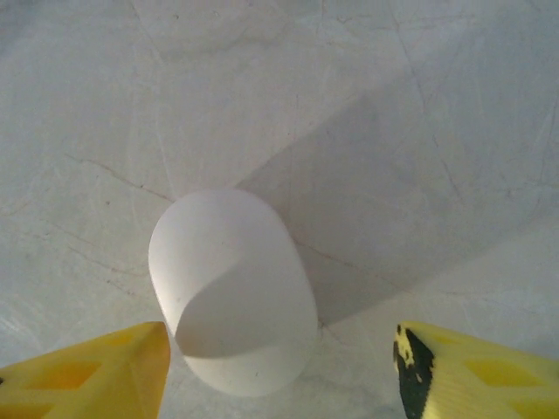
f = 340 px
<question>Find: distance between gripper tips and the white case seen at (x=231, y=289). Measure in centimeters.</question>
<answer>1.9 cm</answer>
